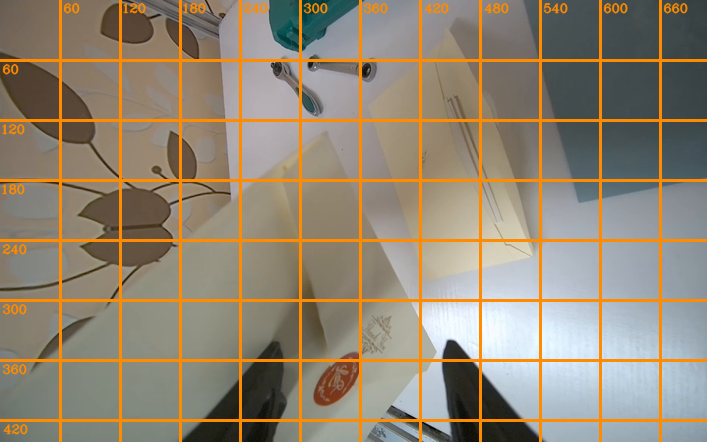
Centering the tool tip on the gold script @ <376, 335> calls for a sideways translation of 9 millimetres to the right.
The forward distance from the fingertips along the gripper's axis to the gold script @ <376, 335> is 32 millimetres.
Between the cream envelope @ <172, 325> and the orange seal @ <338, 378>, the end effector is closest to the orange seal.
